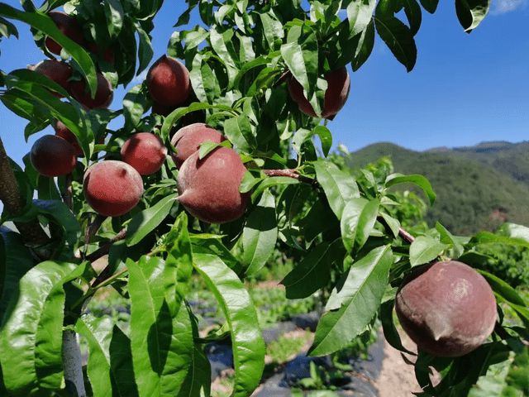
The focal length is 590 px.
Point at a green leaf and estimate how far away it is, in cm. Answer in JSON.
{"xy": [354, 302], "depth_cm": 45.0}
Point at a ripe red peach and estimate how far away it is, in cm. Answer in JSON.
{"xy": [446, 308], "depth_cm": 43.5}
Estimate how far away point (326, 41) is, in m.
0.56
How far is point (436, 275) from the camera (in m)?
0.44
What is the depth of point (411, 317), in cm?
44.8
